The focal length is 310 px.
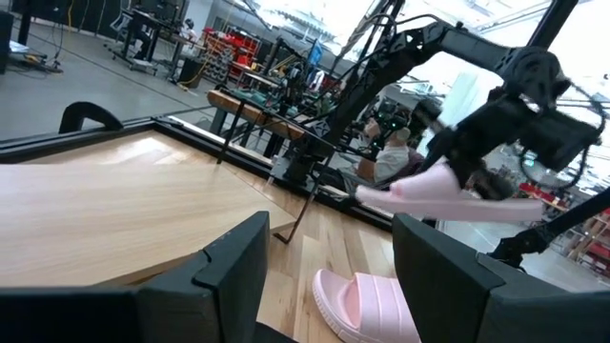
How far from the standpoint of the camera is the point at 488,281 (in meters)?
0.060

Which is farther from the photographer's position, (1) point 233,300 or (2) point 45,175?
(2) point 45,175

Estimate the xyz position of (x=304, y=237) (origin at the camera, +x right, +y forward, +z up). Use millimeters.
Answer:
(-5, 560, -116)

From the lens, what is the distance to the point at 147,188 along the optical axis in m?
0.405

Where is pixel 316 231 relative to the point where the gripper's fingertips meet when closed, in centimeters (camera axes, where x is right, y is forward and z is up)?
(0.9, 49.9, -9.3)

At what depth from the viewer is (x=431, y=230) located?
0.289 ft

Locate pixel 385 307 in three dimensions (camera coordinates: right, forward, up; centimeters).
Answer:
(9.1, 35.8, -15.5)

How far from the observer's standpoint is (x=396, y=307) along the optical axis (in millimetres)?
360

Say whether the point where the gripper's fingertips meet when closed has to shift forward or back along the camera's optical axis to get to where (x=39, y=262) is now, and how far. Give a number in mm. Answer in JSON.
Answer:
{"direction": "forward", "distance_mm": 129}

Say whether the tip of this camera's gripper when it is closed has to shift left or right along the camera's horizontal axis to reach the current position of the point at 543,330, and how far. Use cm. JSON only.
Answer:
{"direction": "right", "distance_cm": 2.5}

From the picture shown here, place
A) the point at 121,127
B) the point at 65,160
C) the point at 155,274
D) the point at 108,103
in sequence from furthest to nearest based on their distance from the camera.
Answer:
the point at 108,103, the point at 121,127, the point at 65,160, the point at 155,274

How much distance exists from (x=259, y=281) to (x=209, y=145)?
28.22 inches

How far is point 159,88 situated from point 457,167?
4.492m

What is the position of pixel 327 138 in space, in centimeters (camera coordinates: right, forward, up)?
(4.5, 68.3, 7.8)

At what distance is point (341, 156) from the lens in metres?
0.734

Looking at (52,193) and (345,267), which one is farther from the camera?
(345,267)

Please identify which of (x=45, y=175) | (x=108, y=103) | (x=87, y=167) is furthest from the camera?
(x=108, y=103)

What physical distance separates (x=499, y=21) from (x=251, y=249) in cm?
493.8

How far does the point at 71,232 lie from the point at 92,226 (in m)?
0.020

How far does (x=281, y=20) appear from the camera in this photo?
171.93 inches

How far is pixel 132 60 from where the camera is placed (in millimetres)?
4444

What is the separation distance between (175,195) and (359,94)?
407mm

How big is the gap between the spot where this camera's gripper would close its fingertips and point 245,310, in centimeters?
4.3

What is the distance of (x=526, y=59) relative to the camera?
43.8 centimetres

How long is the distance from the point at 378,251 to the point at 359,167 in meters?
0.190

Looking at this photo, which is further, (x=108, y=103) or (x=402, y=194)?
(x=108, y=103)

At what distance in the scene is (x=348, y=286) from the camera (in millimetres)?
417
